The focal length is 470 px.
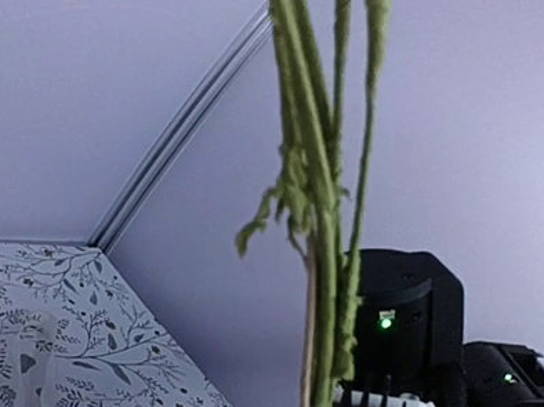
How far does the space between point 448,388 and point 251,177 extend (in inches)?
21.26

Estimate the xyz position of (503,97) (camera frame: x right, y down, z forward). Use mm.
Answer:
(323, -152, 597)

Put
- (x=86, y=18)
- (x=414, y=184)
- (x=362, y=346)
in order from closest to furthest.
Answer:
(x=362, y=346)
(x=86, y=18)
(x=414, y=184)

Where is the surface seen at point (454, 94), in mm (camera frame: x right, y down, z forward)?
(258, -156, 622)

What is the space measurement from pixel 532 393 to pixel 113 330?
1.721ft

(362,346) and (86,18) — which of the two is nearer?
(362,346)

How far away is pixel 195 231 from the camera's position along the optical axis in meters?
0.743

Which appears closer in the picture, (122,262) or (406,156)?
(406,156)

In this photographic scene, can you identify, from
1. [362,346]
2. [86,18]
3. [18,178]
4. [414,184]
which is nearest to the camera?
[362,346]

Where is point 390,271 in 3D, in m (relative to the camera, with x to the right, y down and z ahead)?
(0.056, 0.032, 0.217)

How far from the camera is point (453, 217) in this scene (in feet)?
1.987

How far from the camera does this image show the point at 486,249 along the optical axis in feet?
1.922

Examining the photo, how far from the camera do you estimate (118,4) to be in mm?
505

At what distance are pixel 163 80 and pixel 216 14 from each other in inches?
4.87

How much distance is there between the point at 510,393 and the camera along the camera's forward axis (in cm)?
21.0

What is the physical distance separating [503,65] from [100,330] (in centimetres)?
66.4

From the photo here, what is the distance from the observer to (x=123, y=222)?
0.786 meters

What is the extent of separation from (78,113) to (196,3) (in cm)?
21.9

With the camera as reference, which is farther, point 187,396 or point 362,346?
point 187,396

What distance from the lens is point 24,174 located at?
56.4 cm

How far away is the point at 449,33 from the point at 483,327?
0.420 metres

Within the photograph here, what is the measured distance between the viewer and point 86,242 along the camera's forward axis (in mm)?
772

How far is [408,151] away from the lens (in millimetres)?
637
